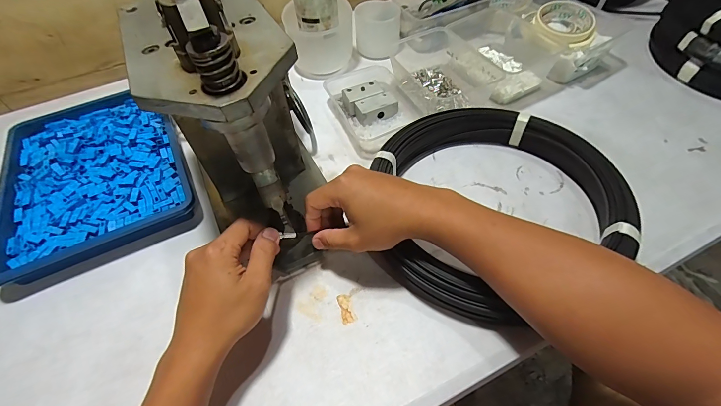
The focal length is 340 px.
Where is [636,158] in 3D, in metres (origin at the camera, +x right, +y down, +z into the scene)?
(0.375, -0.060, 0.469)

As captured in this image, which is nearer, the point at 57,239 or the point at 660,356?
the point at 660,356

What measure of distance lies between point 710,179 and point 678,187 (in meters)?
0.041

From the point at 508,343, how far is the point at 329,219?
0.222 metres

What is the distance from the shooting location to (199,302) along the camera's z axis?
0.277 m

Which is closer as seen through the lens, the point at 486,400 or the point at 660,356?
the point at 660,356

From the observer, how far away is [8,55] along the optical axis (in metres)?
0.643

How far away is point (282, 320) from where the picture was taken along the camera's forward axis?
1.200ft

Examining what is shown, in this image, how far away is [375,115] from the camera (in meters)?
0.543

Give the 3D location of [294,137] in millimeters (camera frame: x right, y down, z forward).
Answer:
(-85, -83, 432)

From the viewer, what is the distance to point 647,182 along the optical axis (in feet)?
1.477

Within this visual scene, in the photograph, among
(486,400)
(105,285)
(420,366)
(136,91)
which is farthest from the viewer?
(486,400)

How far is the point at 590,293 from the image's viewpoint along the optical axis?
0.250 meters

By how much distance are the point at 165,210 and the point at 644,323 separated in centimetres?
50.0

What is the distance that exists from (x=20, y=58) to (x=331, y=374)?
0.846 meters

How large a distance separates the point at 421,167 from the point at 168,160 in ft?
1.222

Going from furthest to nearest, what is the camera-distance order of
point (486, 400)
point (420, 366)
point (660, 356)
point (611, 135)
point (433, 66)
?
1. point (486, 400)
2. point (433, 66)
3. point (611, 135)
4. point (420, 366)
5. point (660, 356)

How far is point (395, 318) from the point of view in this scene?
35.9 cm

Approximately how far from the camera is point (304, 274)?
15.73 inches

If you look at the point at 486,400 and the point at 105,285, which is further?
the point at 486,400

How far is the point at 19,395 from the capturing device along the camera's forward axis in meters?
0.325

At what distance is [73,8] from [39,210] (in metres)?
0.450

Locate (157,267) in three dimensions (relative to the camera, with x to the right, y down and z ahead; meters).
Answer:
(-0.254, 0.080, 0.418)
